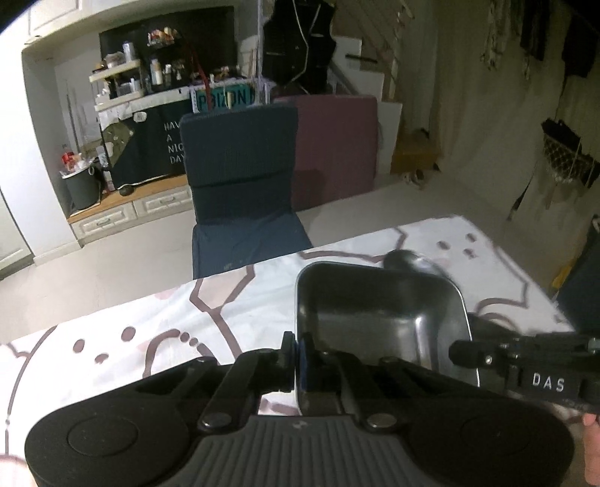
Prompt: What's farther from the viewpoint: the surface at (452, 322) or the surface at (336, 134)?
Response: The surface at (336, 134).

Prompt: Which is closer: the surface at (208, 62), the surface at (396, 247)?
Response: The surface at (396, 247).

Prompt: How far away from the viewer does the surface at (364, 53) sit?
Response: 1.45 metres.

